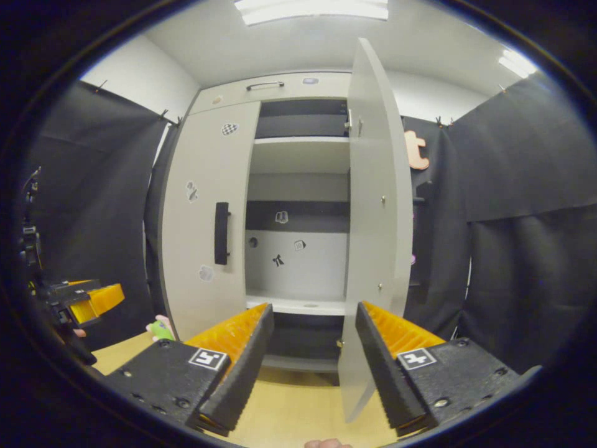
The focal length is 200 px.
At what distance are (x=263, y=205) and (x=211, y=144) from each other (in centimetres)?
32.2

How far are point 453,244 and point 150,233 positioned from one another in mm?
1690

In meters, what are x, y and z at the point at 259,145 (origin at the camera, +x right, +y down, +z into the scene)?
(-0.101, -0.226, 0.465)

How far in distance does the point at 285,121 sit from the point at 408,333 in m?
0.67

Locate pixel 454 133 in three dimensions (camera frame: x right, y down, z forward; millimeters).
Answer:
(954, -654, 828)

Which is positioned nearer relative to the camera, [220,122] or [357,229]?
[357,229]

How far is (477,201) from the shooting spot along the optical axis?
71.1 centimetres

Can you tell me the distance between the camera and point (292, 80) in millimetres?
455

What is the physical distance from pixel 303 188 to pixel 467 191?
0.91m

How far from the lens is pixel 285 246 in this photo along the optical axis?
695 mm

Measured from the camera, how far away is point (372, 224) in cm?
22.4

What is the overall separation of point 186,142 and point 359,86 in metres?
0.47

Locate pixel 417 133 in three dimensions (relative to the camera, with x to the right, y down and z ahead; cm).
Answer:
(69.0, -61.6, 91.0)

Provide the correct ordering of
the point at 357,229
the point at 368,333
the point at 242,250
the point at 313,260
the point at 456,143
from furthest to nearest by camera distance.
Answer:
the point at 456,143 > the point at 313,260 > the point at 242,250 > the point at 357,229 > the point at 368,333

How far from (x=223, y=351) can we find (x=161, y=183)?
1.22 metres

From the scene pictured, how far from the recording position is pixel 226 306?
426 mm

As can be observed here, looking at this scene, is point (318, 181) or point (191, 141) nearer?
point (191, 141)

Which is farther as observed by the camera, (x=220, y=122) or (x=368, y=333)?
(x=220, y=122)

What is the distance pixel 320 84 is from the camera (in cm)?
43.7

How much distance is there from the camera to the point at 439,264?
81.8 centimetres

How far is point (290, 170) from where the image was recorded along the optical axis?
66.7 centimetres

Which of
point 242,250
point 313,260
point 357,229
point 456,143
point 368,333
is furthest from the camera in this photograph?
point 456,143

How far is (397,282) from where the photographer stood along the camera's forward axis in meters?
0.14
